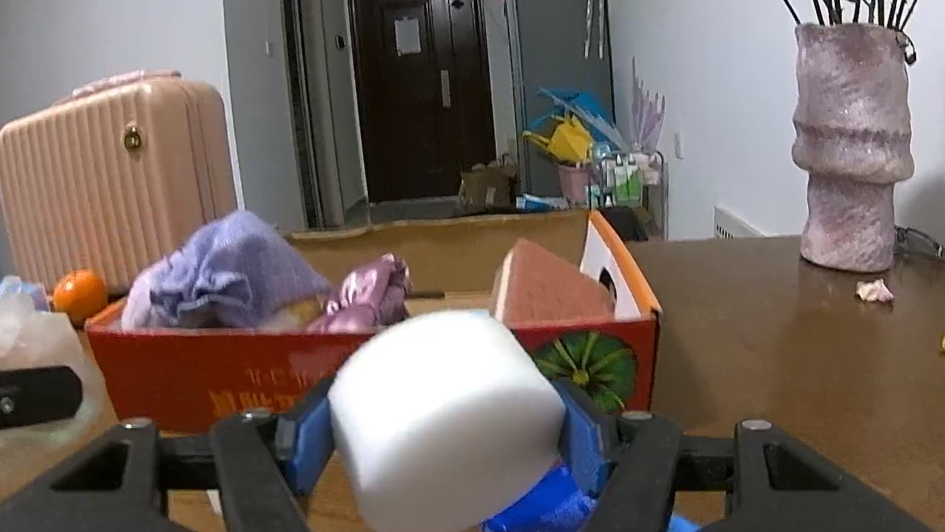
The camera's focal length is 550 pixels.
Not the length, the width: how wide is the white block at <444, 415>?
Looks like 4.6 cm.

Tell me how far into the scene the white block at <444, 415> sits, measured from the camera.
It's roughly 10.5 cm from the lens.

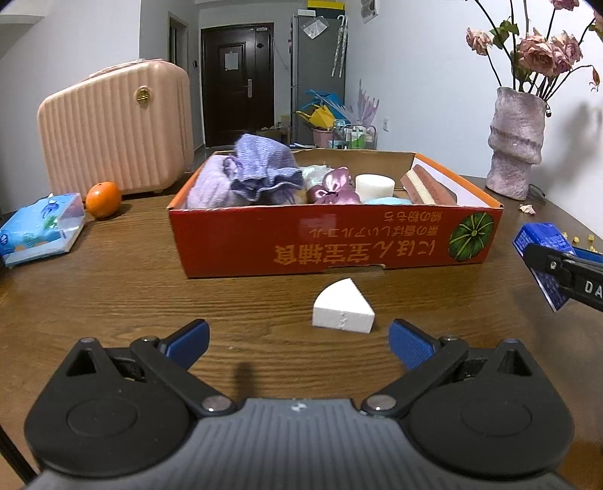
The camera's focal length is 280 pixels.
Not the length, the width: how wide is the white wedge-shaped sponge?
Looks like 4.0 cm.

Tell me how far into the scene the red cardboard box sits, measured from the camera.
It's roughly 23.2 cm from the lens.

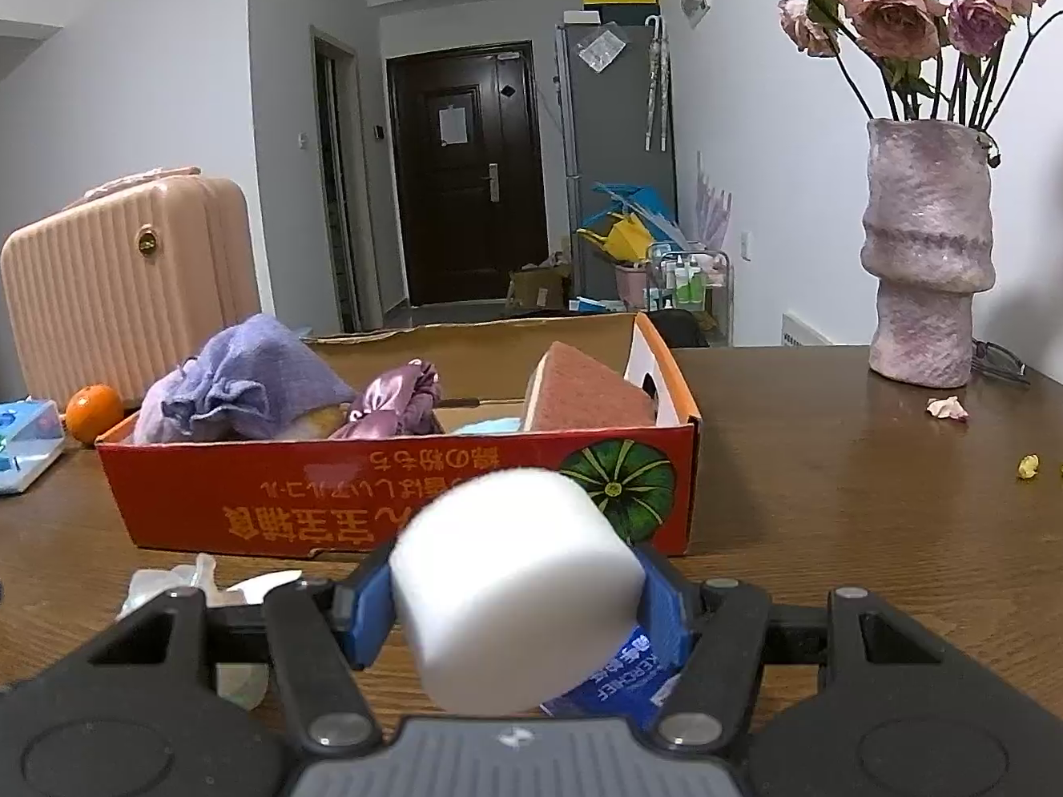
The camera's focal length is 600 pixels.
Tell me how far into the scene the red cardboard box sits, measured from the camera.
It's roughly 27.9 cm from the lens.

